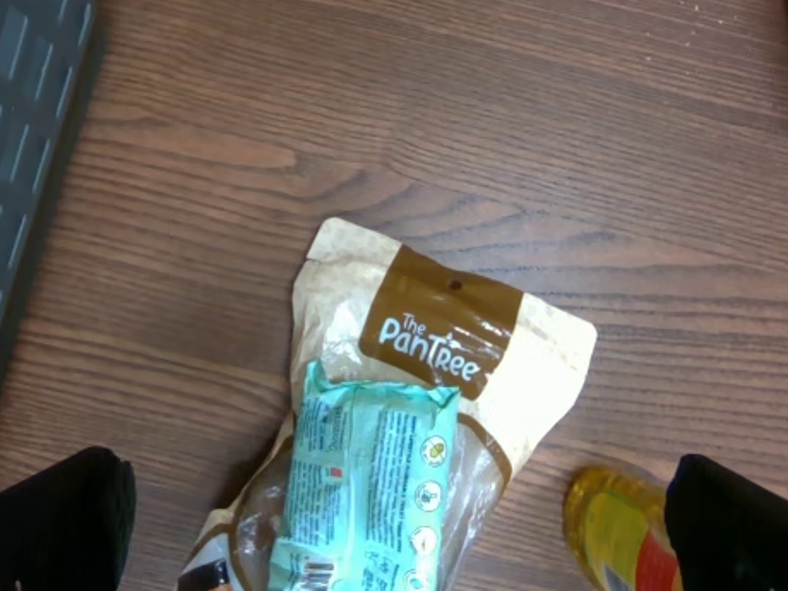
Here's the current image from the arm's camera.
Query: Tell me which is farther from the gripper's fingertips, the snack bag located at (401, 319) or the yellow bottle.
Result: yellow bottle
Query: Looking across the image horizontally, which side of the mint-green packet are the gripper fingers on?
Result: right
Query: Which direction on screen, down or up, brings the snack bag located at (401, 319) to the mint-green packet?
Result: down
